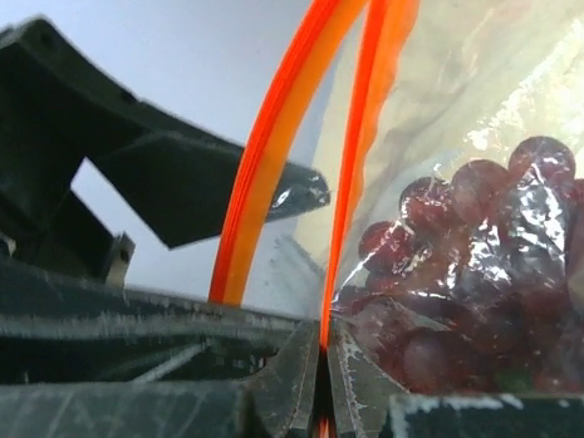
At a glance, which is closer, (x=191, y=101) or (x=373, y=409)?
(x=373, y=409)

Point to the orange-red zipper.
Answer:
[292,103]

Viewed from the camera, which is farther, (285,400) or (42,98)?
(42,98)

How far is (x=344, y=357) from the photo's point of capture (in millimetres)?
110

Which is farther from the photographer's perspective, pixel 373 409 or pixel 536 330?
pixel 536 330

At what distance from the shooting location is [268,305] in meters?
0.759

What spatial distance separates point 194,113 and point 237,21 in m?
0.118

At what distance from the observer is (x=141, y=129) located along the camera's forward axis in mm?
193

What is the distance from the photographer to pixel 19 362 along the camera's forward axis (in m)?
0.132

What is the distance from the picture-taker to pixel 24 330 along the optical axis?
129 mm

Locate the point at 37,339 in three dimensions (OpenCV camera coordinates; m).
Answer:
(-0.058, 0.027, 0.130)

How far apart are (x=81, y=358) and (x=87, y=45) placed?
532 mm

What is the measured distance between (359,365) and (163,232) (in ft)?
0.460

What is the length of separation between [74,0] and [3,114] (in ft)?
1.511

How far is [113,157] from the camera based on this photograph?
7.98 inches

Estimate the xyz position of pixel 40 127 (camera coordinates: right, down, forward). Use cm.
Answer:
(-8.5, -3.2, 19.1)

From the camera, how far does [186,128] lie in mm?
199

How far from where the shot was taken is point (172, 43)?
2.015 feet
